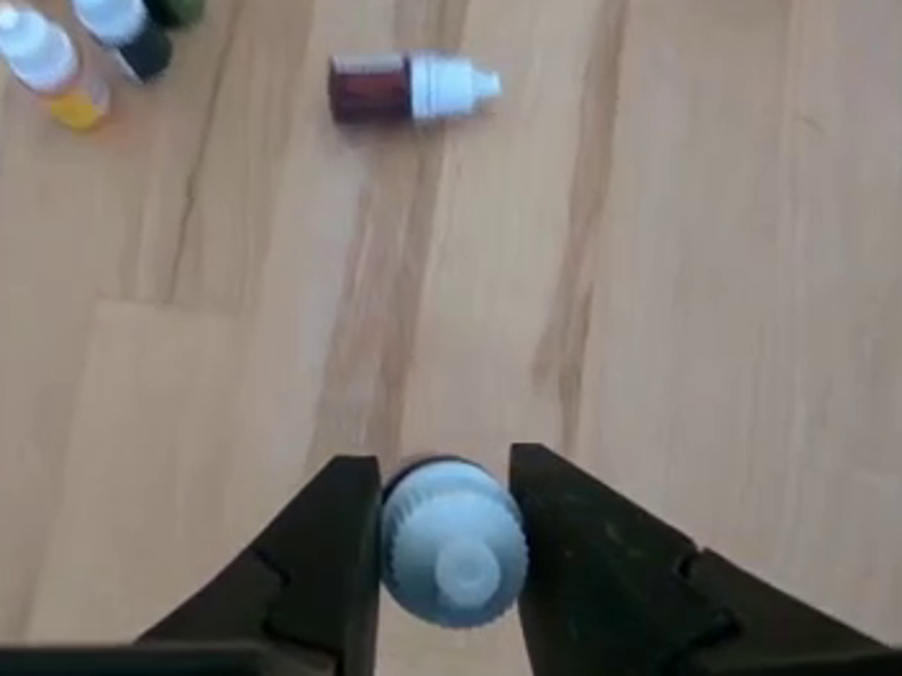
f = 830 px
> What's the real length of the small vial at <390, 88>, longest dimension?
4.8cm.
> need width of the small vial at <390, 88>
1.7cm.
